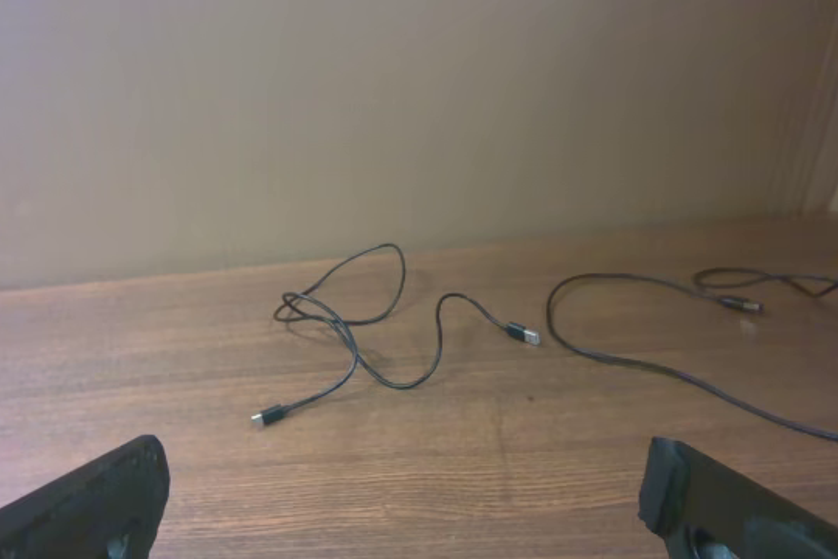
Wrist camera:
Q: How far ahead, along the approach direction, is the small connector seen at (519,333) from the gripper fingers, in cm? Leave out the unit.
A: 30.3
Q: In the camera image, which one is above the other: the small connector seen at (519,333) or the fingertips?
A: the small connector seen at (519,333)
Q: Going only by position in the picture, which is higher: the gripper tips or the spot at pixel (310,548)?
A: the gripper tips
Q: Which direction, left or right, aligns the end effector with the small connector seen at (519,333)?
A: right
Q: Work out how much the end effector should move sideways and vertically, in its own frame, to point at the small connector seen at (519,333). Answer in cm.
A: 8.9 right and 15.1 down
